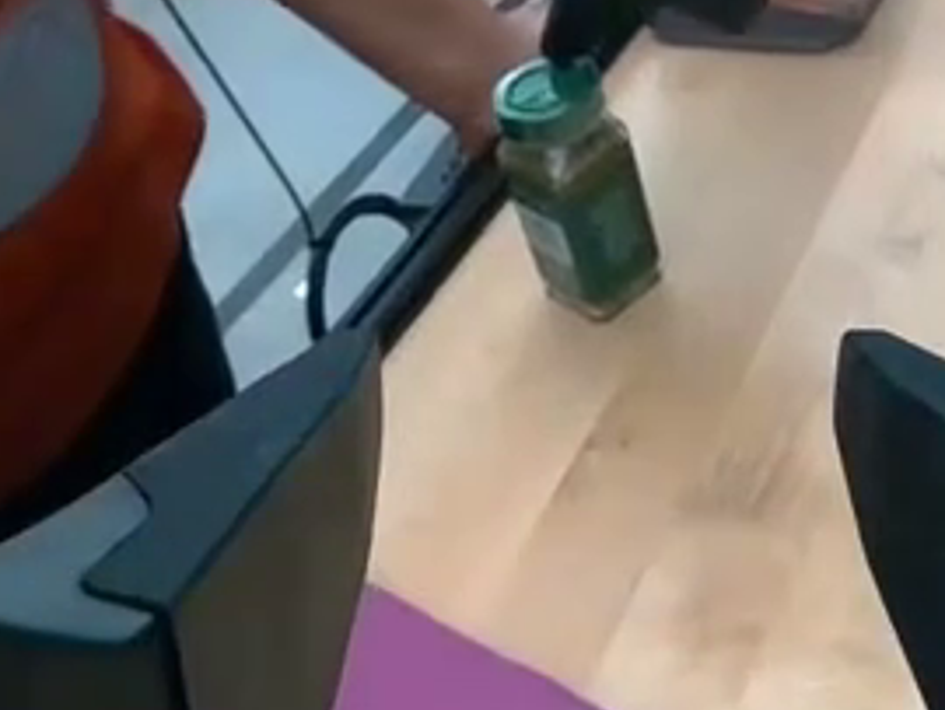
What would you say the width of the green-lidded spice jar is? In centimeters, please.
Approximately 5.5 cm.
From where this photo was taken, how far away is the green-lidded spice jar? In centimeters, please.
Approximately 47.8 cm.
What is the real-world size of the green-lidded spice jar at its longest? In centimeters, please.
Approximately 11.8 cm.
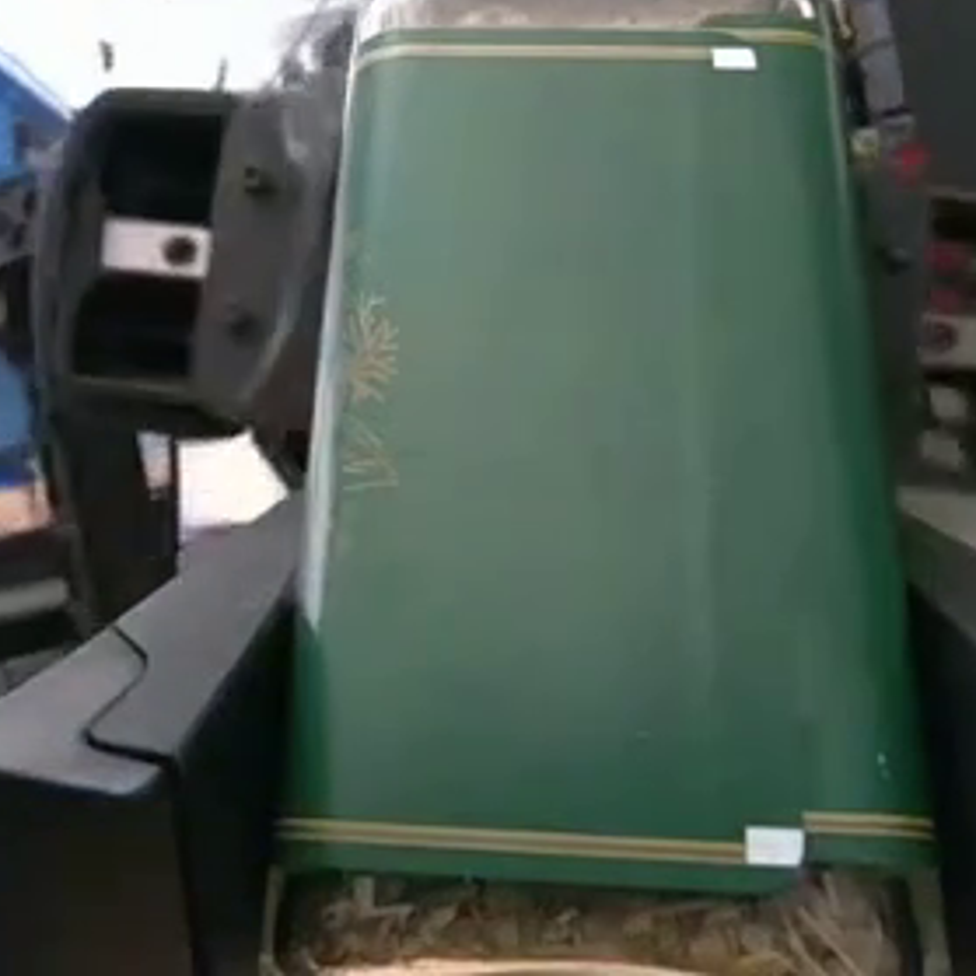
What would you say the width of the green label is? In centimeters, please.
Approximately 4.2 cm.
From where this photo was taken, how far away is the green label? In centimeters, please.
Approximately 8.4 cm.
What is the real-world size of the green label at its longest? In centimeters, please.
Approximately 6.6 cm.
